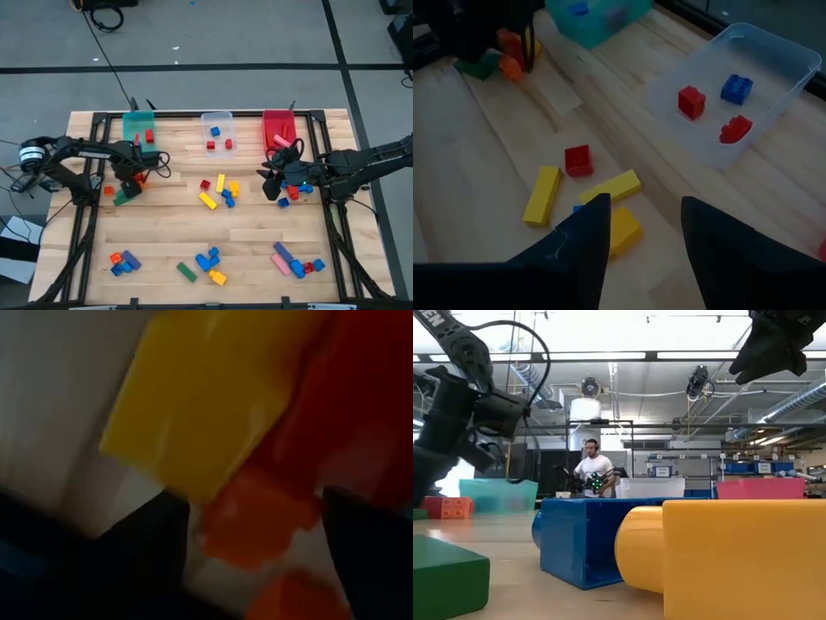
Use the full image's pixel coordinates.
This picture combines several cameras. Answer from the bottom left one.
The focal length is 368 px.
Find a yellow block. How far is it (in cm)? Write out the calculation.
Position in the image: (215, 367)
Endpoints: (153, 318), (291, 395)
Size in pixels = sqrt((291 - 153)^2 + (395 - 318)^2) = 158 px
True size: about 3.1 cm
Distance from the camera = focal length * true size / size in pixels = 368 * 3.1 / 158 = 7.2 cm
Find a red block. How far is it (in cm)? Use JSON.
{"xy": [406, 379], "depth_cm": 6.4}
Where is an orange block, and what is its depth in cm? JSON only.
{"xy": [252, 532], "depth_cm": 9.4}
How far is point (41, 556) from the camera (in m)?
0.16
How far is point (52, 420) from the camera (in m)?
0.13
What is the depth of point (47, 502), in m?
0.16
